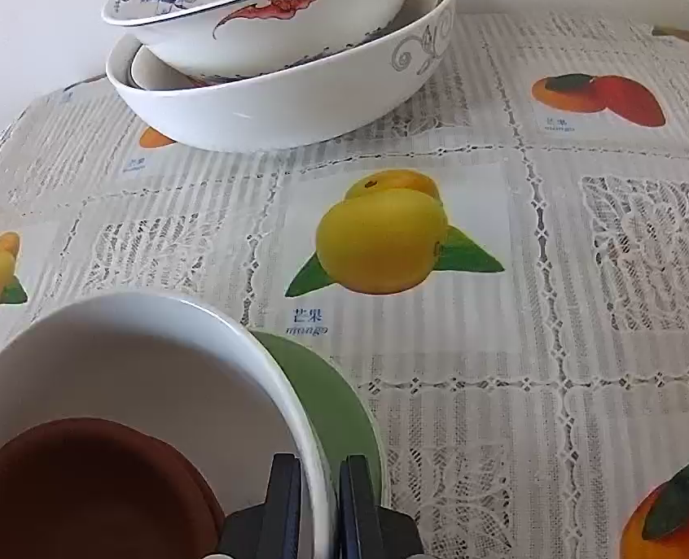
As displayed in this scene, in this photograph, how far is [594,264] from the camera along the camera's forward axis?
0.192m

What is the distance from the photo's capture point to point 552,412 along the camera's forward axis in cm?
16.0

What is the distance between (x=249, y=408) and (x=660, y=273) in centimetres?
17.5

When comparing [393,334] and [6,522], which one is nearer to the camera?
[6,522]

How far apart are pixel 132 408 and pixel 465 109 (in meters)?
0.224

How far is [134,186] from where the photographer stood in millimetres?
274

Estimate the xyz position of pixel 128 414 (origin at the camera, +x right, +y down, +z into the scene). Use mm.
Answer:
(-66, 40, 139)

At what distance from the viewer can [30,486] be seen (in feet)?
0.352

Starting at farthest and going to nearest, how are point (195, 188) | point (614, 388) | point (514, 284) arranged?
point (195, 188)
point (514, 284)
point (614, 388)

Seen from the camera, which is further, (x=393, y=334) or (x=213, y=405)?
(x=393, y=334)

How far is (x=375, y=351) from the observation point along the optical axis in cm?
18.6

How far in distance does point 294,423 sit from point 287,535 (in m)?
0.022

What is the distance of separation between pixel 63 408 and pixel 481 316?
0.152 metres

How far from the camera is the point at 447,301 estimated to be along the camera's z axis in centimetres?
19.4

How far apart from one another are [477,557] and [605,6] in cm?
40.1

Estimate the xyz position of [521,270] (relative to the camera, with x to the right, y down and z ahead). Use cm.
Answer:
(7.2, -0.5, 19.6)

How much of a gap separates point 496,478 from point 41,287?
9.66 inches

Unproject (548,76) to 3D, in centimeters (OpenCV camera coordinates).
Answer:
(12.6, -12.9, 27.6)

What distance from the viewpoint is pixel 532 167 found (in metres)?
0.227

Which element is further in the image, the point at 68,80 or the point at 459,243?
the point at 68,80

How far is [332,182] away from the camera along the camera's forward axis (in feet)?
0.777

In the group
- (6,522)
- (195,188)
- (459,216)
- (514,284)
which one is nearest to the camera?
(6,522)

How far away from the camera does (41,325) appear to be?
5.06 inches
